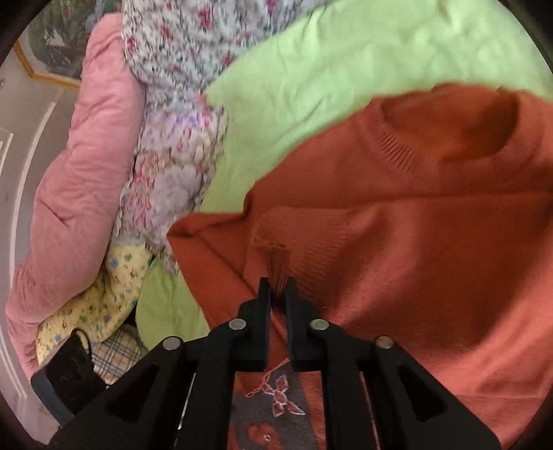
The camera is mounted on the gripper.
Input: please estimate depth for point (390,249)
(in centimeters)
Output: I'd say 12.1 centimeters.
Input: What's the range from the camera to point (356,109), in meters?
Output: Maybe 0.186 meters.
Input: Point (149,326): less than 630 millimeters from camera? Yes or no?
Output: Yes
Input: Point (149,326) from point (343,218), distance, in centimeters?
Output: Roughly 42.5 centimeters in a straight line.
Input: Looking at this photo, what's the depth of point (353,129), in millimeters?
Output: About 173 millimeters.
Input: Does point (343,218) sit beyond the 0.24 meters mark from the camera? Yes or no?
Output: No
